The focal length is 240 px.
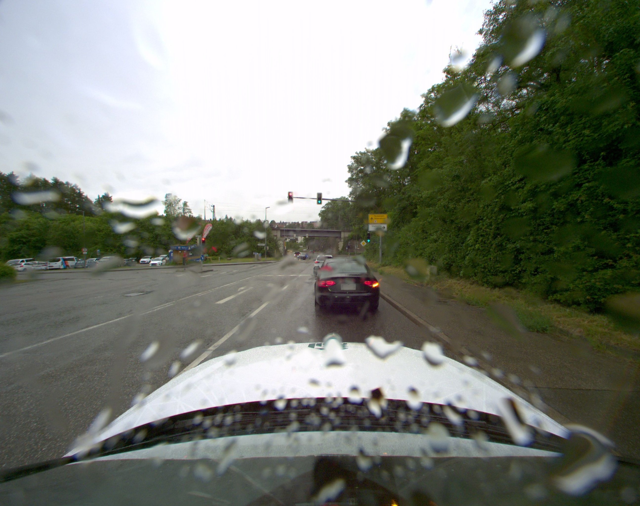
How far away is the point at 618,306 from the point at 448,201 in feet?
23.2

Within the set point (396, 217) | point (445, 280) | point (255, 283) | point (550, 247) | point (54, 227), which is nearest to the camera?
point (550, 247)

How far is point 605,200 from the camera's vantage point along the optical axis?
4405mm

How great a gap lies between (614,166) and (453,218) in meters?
5.63

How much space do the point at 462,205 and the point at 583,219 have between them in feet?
15.3

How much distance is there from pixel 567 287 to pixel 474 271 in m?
3.26

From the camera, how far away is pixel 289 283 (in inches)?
475

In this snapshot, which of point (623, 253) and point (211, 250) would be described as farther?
point (211, 250)

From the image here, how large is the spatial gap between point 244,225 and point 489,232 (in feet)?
227

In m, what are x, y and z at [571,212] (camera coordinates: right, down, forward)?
(5.37, -0.84, 5.22)

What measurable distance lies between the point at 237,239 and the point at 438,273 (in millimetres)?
60928

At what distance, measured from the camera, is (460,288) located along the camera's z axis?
8462 millimetres

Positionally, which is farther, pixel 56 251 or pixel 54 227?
pixel 54 227

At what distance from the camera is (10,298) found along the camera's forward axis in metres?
10.0

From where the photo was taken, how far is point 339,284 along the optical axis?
5967 millimetres

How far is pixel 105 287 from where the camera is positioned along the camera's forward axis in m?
12.6

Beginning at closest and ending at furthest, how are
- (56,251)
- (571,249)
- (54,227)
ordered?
1. (571,249)
2. (56,251)
3. (54,227)

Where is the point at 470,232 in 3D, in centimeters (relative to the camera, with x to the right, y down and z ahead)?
(505, -64, 832)

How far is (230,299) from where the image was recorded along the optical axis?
8.19 m

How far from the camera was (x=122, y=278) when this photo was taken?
18.6m

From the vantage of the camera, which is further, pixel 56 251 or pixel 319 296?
pixel 56 251

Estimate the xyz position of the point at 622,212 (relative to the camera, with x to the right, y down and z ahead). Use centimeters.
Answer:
(524, -67, 421)

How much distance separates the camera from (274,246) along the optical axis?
64.4 metres
